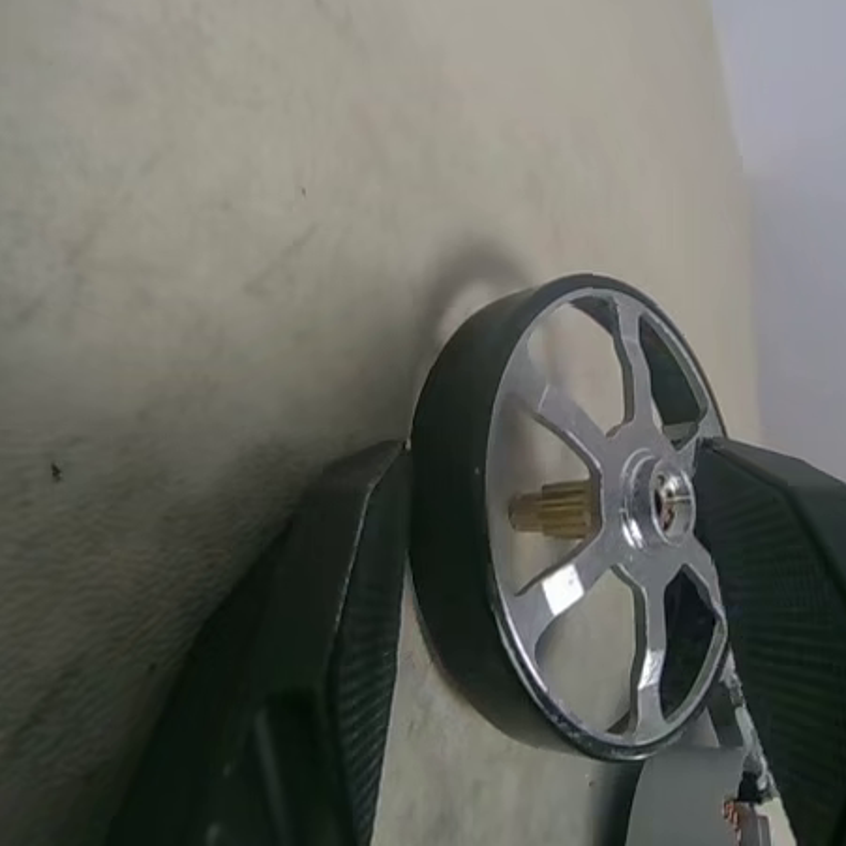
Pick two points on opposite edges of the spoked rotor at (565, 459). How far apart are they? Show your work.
True span ≈ 7.4 cm
Opposite edges: (560, 280), (573, 747)
Apparent span = √((573 − 560)² + (747 − 280)²) = 467 px
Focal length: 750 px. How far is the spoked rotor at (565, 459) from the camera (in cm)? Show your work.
Distance from the camera = focal length × true span ÷ apparent span = 750 × 7.4 ÷ 467 = 11.9 cm
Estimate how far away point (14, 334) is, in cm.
6.4
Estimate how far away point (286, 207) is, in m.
0.095
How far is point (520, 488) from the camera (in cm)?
12.9
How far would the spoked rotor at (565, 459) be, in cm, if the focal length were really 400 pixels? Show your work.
Distance from the camera = focal length × true span ÷ apparent span = 400 × 7.4 ÷ 467 = 6.3 cm
